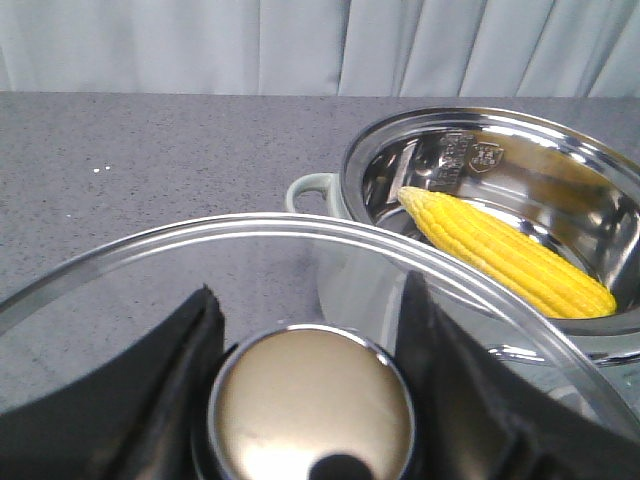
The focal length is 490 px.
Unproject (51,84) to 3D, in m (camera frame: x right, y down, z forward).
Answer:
(-0.354, -0.176, 0.651)

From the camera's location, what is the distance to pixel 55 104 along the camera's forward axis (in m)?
0.64

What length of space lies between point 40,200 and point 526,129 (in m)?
0.46

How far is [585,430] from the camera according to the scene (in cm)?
6.9

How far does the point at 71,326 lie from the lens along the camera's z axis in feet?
1.22

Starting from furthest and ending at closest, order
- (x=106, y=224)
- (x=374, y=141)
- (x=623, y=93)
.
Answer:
(x=623, y=93) > (x=106, y=224) > (x=374, y=141)

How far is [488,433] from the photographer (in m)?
0.07

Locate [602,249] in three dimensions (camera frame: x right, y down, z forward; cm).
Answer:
(21.7, 2.4, 38.1)

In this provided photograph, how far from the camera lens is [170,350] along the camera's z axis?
0.09m

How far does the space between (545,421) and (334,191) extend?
27.0 cm

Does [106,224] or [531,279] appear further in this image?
[106,224]

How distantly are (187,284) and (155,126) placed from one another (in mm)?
287

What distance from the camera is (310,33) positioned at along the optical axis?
0.65 metres

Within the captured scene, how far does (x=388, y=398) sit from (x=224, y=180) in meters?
0.47

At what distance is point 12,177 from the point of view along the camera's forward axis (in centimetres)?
51.5

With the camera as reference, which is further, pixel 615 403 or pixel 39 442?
pixel 615 403

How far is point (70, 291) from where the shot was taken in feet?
0.55
